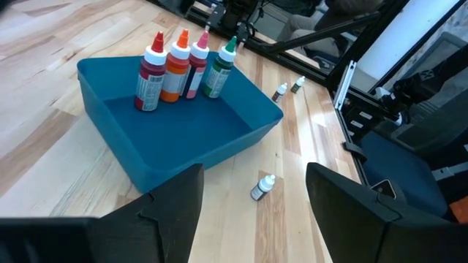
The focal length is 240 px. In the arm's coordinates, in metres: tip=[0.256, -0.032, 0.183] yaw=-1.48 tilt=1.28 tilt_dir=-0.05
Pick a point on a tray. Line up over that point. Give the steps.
Tray: pixel (197, 131)
Where the gripper would land: below the picture
Offset right in the picture ≈ -0.002 m
Offset up in the picture ≈ 0.233 m
Picture right, in the arm's axes = (cos(yaw), sin(yaw)) = (cos(-1.48), sin(-1.48)) = (0.091, -0.996)
Picture up, in the arm's axes = (-sin(yaw), cos(yaw)) = (0.996, 0.091)
Move = offset right · picture right + offset up · picture up = -0.002 · (0.091, -0.996) + 0.233 · (0.996, 0.091) = (0.232, 0.023) m
New position = tip + move = (0.256, -0.032) + (0.232, 0.023) = (0.488, -0.009) m
Distance to move = √(0.232² + 0.023²) = 0.233 m
Lined up already (within 0.02 m)? 0.233 ≥ 0.02, so no
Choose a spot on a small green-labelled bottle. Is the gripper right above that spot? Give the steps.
Small green-labelled bottle: pixel (223, 64)
Where the gripper would land: below the picture
Offset right in the picture ≈ 0.002 m
Offset up in the picture ≈ 0.322 m
Picture right, in the arm's axes = (cos(yaw), sin(yaw)) = (cos(-1.48), sin(-1.48)) = (0.091, -0.996)
Picture up, in the arm's axes = (-sin(yaw), cos(yaw)) = (0.996, 0.091)
Move = offset right · picture right + offset up · picture up = 0.002 · (0.091, -0.996) + 0.322 · (0.996, 0.091) = (0.321, 0.027) m
New position = tip + move = (0.256, -0.032) + (0.321, 0.027) = (0.577, -0.005) m
Distance to move = √(0.321² + 0.027²) = 0.322 m
Lined up (within 0.02 m)? 0.322 ≥ 0.02, so no
